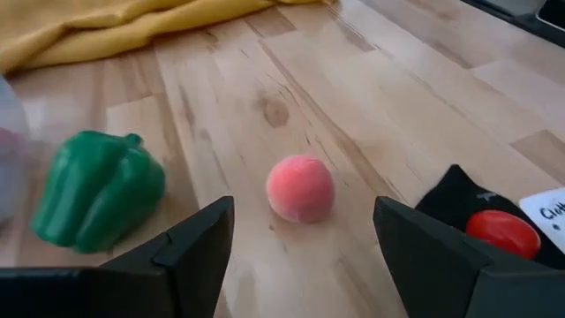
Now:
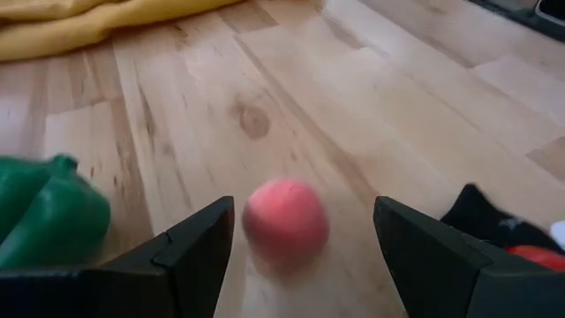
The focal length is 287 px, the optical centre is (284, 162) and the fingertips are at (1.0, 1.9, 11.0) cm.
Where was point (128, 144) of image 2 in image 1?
[172, 130]
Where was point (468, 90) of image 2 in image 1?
[465, 88]
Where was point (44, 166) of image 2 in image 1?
[122, 140]
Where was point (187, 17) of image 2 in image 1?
[216, 23]
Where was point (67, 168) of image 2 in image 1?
[137, 142]
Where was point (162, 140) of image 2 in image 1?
[200, 127]
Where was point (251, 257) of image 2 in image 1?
[273, 218]
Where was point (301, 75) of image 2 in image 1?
[316, 75]
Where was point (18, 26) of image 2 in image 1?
[81, 33]
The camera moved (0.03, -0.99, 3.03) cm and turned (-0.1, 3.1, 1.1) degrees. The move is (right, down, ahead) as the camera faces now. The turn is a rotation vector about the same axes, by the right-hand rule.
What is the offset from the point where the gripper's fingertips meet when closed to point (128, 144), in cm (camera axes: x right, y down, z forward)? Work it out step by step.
Same point in image 1: (172, 130)
Lens distortion: small
Corrected for the turn = (172, 130) rotated by (0.1, -3.1, -1.1) degrees = (153, 131)
Shift in x = 153 - 128 = 25 px
Pixels from centre = 153 - 284 = -131 px
Depth = (focal length × move right - pixels from centre × move ahead) / shift = (287 × 0.03 - (-131) × 3.03) / 25 = (8.61 - (-396.93)) / 25 = 405.54 / 25 = 16.2 cm
Right of the camera = (x - centre x) × depth / focal length = (128 - 284) × 16.2 / 287 = -8.8 cm
Down from the camera = (y - centre y) × depth / focal length = (144 - 162) × 16.2 / 287 = -1.0 cm
Offset = (right, down, depth) - fingertips = (-8.8, -1.0, 16.2) - (1.0, 1.9, 11.0) = (-9.8, -2.9, 5.2) cm
Between the fingers? no
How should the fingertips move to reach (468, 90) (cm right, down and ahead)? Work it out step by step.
Same point in image 1: (465, 88)
Lens distortion: small
Corrected for the turn = (465, 88) rotated by (0.1, -3.1, -1.1) degrees = (443, 87)
Shift in x = 443 - 468 = -25 px
Pixels from centre = 443 - 284 = 159 px
Depth = (focal length × move right - pixels from centre × move ahead) / shift = (287 × 0.03 - 159 × 3.03) / (-25) = (8.61 - 481.77) / (-25) = -473.16 / (-25) = 18.9 cm
Right of the camera ≈ 12.3 cm
Down from the camera ≈ -4.8 cm
Offset = (right, down, depth) - fingertips = (12.3, -4.8, 18.9) - (1.0, 1.9, 11.0) = (11.3, -6.7, 7.9) cm
Between the fingers? no
